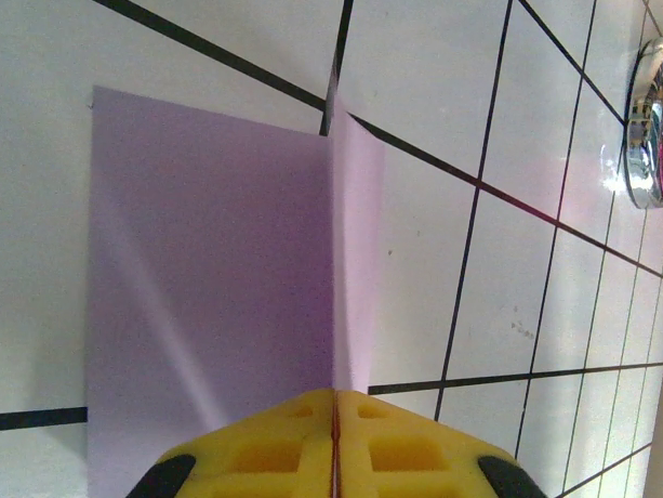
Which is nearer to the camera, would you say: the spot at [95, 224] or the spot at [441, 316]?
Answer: In the depth comparison of the spot at [95, 224] and the spot at [441, 316], the closer one is the spot at [95, 224].
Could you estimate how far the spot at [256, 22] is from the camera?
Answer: The camera is separated from the spot at [256, 22] by 0.126m.
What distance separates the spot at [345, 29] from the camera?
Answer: Measured from the camera, the spot at [345, 29] is 0.148m away.
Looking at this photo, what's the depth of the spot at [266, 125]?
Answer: The spot at [266, 125] appears at a camera distance of 0.132m.
